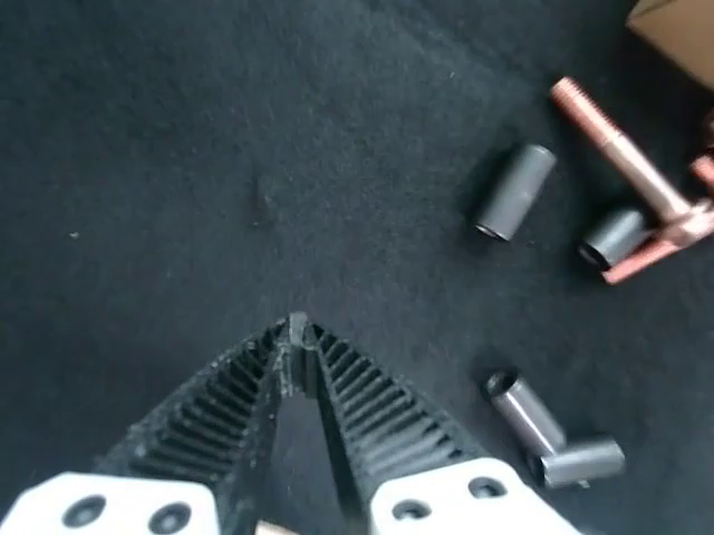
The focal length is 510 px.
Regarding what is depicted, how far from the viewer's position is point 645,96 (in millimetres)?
194

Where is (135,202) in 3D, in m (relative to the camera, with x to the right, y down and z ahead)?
(-0.075, -0.020, 0.179)

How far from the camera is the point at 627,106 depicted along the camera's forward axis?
193mm

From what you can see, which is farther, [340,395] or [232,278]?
[232,278]

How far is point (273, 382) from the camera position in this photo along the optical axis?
110mm

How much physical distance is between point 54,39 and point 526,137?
0.17 m

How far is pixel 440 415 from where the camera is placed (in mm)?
95

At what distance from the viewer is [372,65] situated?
18.3 centimetres

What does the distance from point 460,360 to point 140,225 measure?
0.423ft

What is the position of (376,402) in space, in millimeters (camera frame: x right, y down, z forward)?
(6, 28, 98)

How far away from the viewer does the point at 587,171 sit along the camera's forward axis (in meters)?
0.19

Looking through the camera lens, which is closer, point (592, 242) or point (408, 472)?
point (408, 472)

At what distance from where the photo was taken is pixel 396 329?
0.19m

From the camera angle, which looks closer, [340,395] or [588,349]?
[340,395]

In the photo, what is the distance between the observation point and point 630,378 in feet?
0.67

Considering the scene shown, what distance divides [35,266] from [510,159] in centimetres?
17.3

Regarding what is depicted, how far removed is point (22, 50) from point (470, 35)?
0.512 ft

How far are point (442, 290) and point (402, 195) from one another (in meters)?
0.04

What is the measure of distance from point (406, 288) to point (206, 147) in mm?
89

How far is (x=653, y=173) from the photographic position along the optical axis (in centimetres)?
18.2

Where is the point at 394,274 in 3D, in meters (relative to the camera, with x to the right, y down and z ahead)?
(0.018, 0.006, 0.190)
